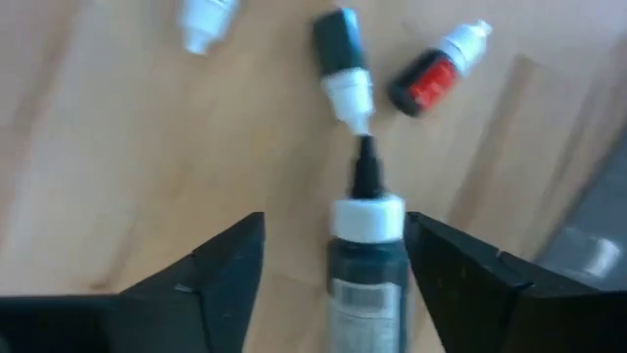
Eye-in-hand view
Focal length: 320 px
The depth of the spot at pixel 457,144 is 6 inches.
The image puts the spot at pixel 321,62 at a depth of 5 inches.
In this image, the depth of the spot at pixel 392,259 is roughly 5 inches.
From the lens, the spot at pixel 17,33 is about 5 inches away.
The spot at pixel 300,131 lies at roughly 5 inches from the camera.
